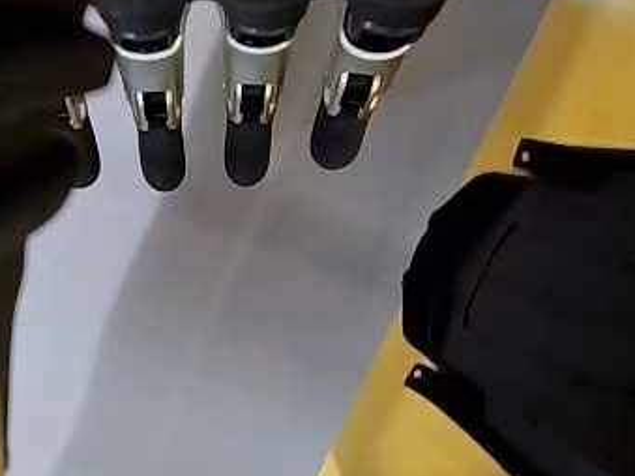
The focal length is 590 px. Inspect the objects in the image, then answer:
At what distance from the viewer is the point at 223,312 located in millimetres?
715

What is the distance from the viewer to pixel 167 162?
18.5 cm

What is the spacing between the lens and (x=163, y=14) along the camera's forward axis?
0.358ft

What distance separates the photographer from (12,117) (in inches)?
2.08

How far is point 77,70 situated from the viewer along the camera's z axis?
5.8 cm

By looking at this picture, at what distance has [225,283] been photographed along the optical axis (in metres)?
0.710

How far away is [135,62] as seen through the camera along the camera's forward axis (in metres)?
0.142
